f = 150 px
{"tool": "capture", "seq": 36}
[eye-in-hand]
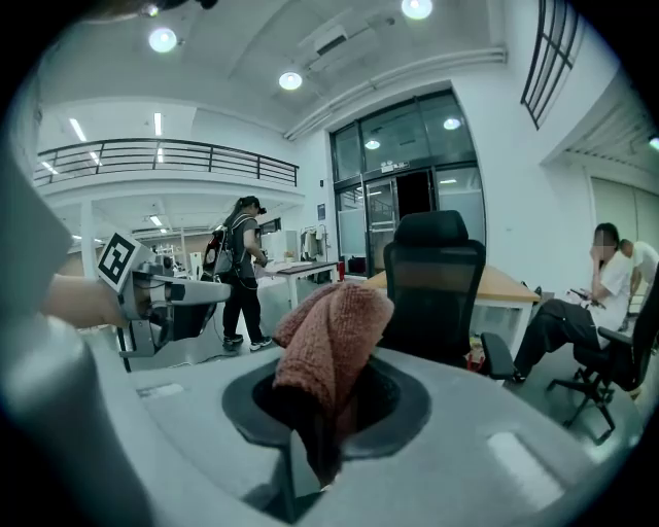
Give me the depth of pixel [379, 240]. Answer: 3.61 m
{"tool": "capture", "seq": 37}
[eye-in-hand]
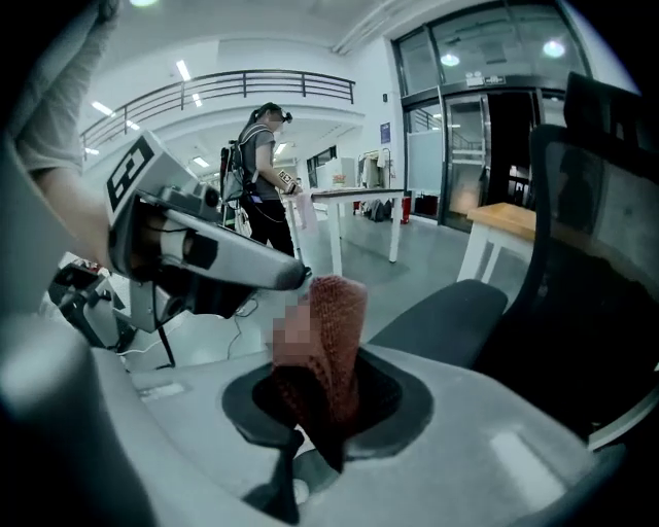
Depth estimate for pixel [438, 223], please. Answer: 2.65 m
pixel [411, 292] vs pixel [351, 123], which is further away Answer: Pixel [351, 123]
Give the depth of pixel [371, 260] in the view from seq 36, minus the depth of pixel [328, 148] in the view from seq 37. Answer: -0.61 m
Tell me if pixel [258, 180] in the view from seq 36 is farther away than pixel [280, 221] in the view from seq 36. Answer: No
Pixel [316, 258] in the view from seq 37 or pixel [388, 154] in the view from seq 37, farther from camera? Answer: Pixel [388, 154] in the view from seq 37
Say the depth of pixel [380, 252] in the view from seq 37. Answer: 1.83 m
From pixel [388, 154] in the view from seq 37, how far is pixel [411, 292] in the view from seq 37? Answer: 2.97 m
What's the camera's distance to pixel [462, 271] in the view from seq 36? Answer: 0.59 m
